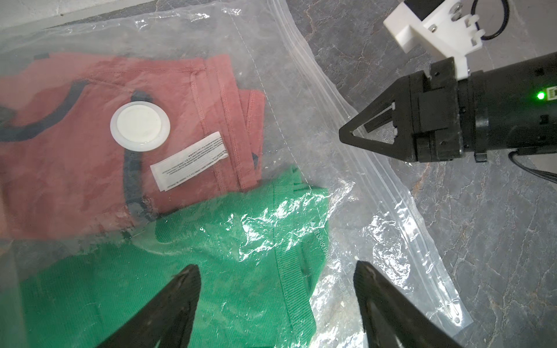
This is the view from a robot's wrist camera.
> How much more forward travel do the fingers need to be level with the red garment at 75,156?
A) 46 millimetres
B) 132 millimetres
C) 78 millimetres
B)
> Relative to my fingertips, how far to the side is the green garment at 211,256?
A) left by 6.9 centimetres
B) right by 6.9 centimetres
A)
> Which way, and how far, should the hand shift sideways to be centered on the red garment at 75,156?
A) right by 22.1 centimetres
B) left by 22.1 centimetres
B)
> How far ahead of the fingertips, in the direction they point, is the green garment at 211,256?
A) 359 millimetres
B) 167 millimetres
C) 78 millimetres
C)
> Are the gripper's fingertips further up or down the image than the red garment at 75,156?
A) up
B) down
B)
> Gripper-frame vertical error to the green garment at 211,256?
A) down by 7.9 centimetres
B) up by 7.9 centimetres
A)
